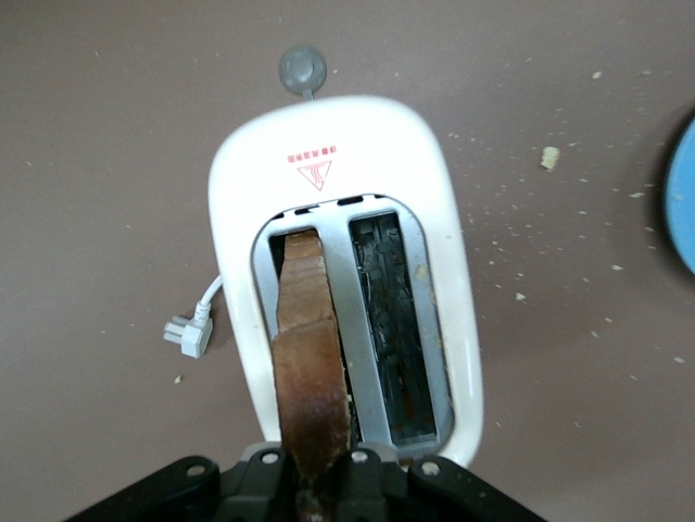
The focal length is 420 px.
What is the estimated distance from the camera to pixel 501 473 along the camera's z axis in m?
0.410

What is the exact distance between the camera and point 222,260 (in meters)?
0.217

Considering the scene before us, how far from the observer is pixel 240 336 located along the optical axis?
0.732 ft

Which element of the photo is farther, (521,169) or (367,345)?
(521,169)

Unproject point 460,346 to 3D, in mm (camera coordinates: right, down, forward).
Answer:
(57, 42, 219)

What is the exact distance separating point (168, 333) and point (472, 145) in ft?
1.026

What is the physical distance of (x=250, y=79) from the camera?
352mm

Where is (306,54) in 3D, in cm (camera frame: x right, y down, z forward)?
(-2.2, -10.6, 21.1)

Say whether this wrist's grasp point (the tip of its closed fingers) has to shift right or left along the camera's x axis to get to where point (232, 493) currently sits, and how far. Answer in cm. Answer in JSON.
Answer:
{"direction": "left", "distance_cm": 1.9}

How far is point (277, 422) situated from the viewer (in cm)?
22.8

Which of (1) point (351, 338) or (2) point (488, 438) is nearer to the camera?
(1) point (351, 338)

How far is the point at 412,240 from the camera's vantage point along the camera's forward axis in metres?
0.212

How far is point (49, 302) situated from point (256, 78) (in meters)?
0.280

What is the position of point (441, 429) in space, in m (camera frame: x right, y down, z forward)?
(0.049, 0.089, 0.229)

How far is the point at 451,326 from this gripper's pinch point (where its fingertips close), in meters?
0.087

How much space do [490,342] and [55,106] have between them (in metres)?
0.435

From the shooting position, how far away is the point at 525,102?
35.1 cm

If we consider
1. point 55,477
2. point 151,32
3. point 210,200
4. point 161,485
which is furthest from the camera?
point 55,477

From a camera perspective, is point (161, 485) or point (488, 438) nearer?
point (161, 485)

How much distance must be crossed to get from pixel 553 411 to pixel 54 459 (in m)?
0.490

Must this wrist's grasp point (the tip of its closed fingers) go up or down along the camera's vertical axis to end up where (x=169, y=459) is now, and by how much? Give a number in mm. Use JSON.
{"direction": "down", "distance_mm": 129}

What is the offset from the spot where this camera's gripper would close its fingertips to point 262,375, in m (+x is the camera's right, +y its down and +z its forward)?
(-0.037, -0.004, 0.060)

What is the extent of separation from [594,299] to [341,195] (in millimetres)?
291

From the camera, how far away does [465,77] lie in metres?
0.349

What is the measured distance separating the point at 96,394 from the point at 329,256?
32.7 centimetres

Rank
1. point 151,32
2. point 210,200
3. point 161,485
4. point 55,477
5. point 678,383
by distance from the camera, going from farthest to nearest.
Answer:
point 55,477, point 678,383, point 151,32, point 210,200, point 161,485

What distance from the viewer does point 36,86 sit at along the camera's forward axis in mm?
355
